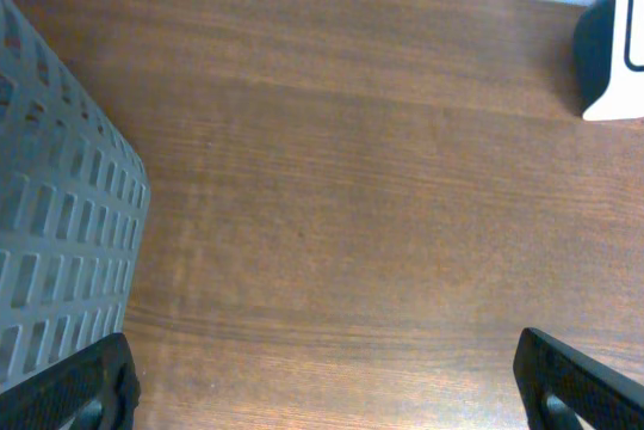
How far ahead of the fingertips is the grey perforated plastic bin, measured along the gripper's pointing direction? No need to be exact. It may not be in the frame, in which case answer "None".
Answer:
0.10 meters
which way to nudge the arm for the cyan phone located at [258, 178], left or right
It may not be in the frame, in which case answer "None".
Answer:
None
